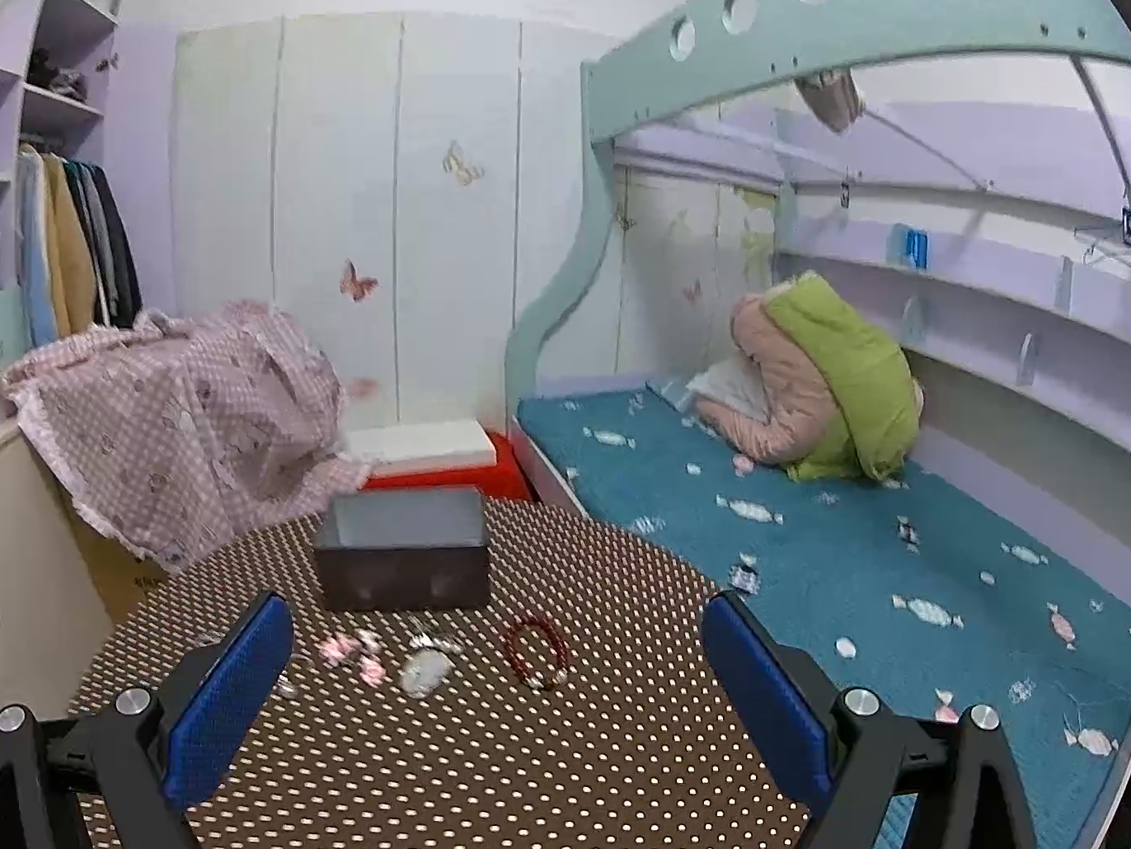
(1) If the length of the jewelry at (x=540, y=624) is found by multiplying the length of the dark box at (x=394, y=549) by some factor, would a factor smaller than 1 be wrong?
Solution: No
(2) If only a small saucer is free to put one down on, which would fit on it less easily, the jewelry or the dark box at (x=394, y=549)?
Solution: The dark box
